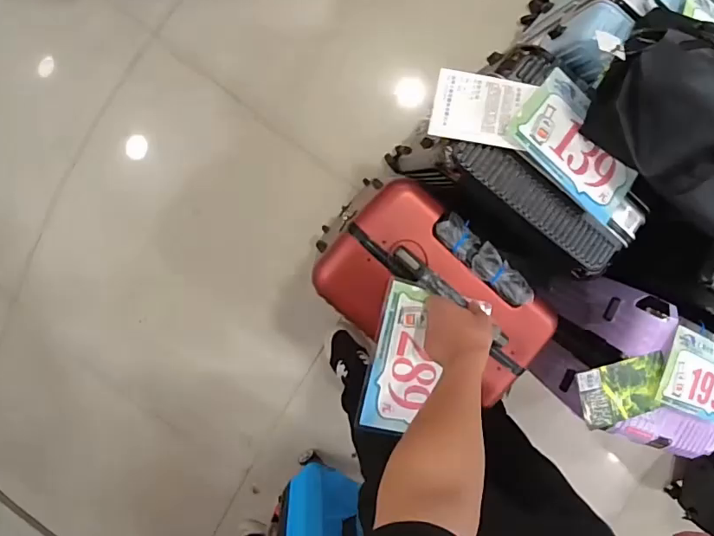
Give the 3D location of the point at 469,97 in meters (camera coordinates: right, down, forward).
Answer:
(0.149, -0.237, 0.702)

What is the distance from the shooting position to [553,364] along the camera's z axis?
0.976m

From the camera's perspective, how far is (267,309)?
1.289 metres

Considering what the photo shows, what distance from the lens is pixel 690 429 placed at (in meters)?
0.794

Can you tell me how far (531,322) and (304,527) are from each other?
0.622m

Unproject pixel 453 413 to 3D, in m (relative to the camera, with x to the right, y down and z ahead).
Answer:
(0.090, 0.145, 0.513)

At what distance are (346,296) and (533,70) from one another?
0.423m

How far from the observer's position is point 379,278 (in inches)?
29.02

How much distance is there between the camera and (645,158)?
0.628m

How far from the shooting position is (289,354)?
1281 millimetres

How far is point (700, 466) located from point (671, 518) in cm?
21.5

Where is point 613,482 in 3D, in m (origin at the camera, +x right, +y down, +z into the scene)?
(0.716, 0.669, 1.375)

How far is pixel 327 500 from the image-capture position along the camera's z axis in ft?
3.508

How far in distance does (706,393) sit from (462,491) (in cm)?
62.3

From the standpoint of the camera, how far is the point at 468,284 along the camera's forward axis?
73.8cm

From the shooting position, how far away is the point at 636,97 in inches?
24.69
